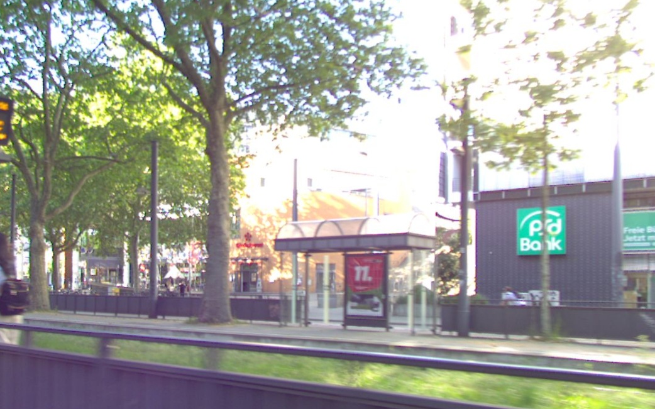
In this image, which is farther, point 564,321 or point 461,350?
point 564,321

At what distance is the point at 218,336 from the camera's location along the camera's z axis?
15.1m

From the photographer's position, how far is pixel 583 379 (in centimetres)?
1062

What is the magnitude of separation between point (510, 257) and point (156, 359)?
99.7ft

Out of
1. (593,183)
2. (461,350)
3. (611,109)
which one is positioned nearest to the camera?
(461,350)

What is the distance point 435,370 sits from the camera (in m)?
11.6

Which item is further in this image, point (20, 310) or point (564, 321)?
point (564, 321)

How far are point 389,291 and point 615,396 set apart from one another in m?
9.56

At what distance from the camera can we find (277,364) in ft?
35.2

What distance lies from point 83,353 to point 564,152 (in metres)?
11.5

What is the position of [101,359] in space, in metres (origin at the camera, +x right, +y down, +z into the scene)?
(-4.51, 3.00, 11.84)

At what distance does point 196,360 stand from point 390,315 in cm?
829

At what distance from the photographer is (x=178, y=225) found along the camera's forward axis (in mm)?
47302

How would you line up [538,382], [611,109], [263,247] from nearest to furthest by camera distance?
[538,382] < [611,109] < [263,247]

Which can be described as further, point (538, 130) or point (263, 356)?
point (538, 130)

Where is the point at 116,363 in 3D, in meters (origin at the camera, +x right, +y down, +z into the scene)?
(-3.99, 2.92, 11.27)

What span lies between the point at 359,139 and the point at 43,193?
1344 cm

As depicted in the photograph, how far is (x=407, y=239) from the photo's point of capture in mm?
16357

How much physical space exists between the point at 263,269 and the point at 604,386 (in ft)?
193

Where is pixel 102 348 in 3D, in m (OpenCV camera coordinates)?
(-4.95, 3.07, 13.07)

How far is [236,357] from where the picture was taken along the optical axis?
40.8ft

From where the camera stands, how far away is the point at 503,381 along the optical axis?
388 inches

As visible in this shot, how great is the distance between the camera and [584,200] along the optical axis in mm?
37376
